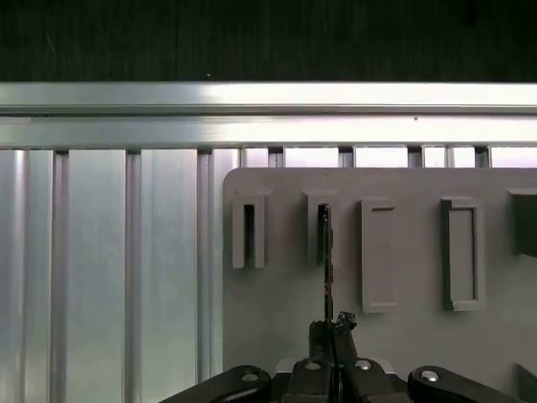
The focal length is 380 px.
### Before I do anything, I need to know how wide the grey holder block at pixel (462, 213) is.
0.021 m

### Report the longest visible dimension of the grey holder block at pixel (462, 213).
0.059 m

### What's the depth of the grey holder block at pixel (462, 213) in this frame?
0.201 m

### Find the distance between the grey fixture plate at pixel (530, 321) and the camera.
0.210 m

